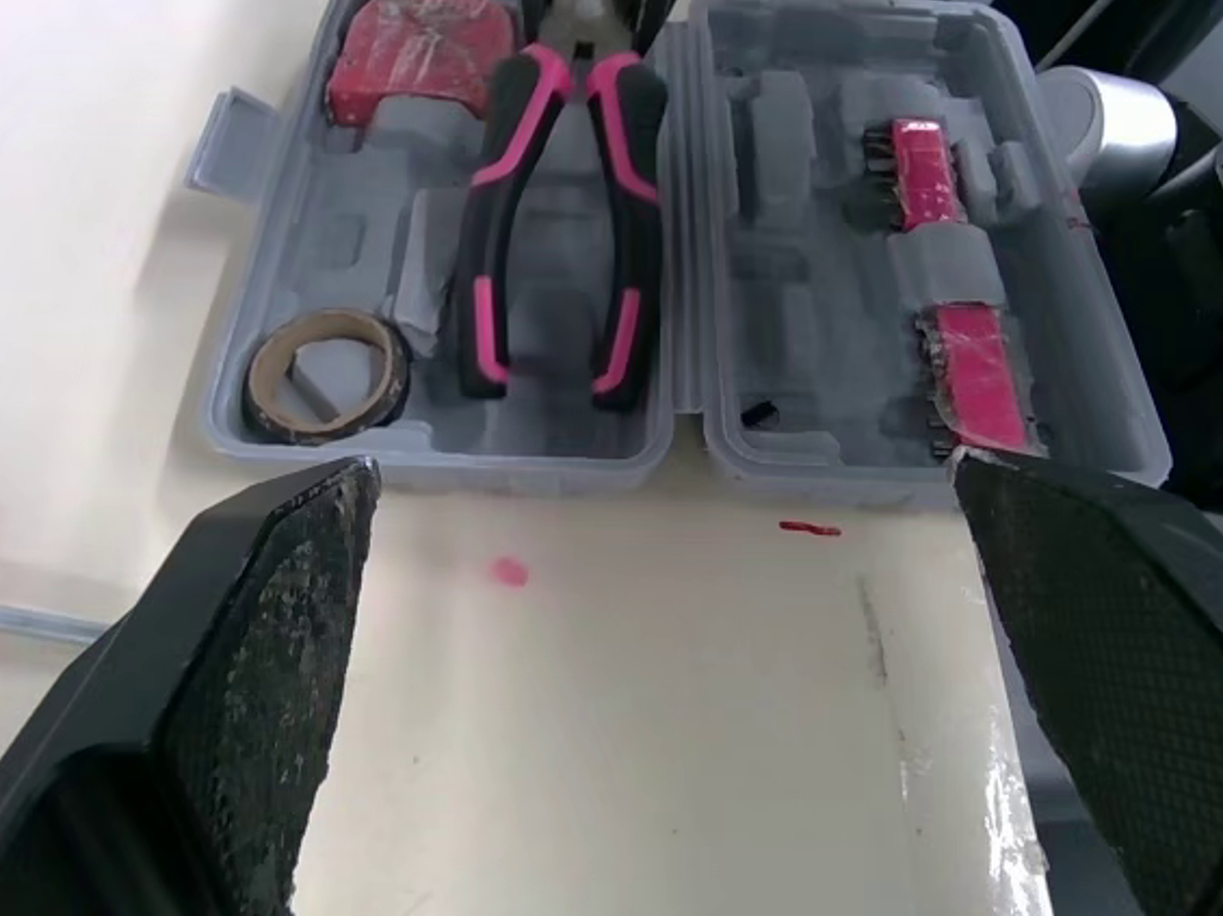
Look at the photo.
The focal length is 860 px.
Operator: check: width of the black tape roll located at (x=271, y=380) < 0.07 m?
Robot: Yep
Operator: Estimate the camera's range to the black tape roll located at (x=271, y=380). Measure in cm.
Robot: Around 22.7 cm
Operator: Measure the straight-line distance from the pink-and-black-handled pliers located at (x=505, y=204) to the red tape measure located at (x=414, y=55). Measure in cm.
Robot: Around 9.3 cm
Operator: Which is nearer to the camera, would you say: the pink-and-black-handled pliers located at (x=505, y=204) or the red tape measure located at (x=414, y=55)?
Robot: The pink-and-black-handled pliers
